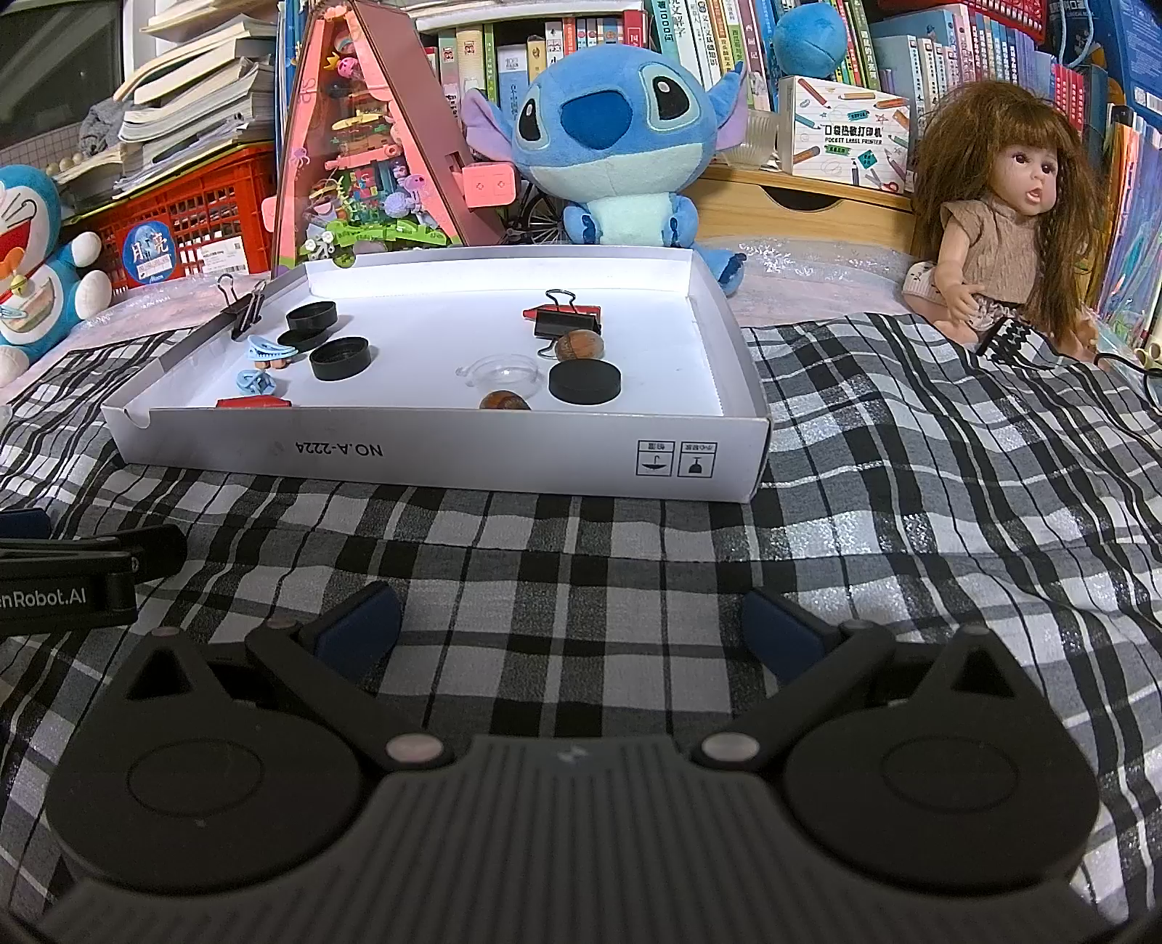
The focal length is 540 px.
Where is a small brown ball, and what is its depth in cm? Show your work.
Pixel: (574, 346)
Edges: (554, 346), (603, 342)
Size in the image = sqrt((603 - 554)^2 + (346 - 342)^2) = 49 px
Real size ≈ 2.4 cm
Distance from the camera = focal length * real size / size in the image = 540 * 2.4 / 49 = 26.4 cm
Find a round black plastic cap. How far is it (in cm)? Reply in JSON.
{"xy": [340, 359], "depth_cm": 25.5}
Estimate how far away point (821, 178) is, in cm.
39.1
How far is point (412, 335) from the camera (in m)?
0.298
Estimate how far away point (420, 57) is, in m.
0.327
